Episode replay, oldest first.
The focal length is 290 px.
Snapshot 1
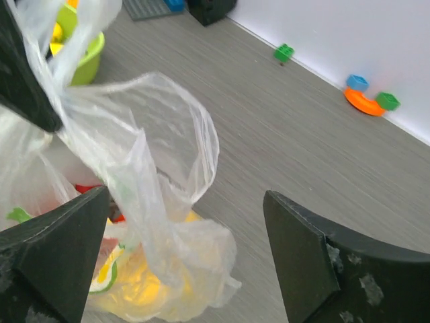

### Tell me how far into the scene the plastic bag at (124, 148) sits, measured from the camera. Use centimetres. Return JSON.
{"answer_cm": 16.5}

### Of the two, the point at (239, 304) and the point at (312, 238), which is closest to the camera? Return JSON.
{"answer": "point at (312, 238)"}

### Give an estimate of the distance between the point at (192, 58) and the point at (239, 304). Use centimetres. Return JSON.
{"answer_cm": 48.3}

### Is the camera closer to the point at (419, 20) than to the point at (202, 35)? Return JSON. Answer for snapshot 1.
{"answer": true}

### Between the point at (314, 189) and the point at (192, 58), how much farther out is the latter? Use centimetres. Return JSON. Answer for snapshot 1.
{"answer_cm": 11.7}

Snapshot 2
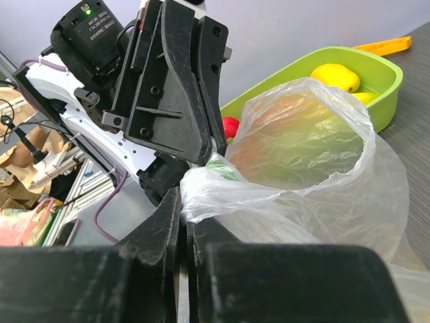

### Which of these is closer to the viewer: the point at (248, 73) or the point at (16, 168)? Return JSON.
{"answer": "point at (248, 73)"}

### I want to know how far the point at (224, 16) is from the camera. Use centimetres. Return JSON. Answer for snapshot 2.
{"answer_cm": 67.7}

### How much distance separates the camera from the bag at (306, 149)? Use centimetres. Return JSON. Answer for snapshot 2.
{"answer_cm": 18.1}

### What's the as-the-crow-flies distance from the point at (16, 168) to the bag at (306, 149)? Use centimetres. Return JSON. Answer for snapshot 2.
{"answer_cm": 164.4}

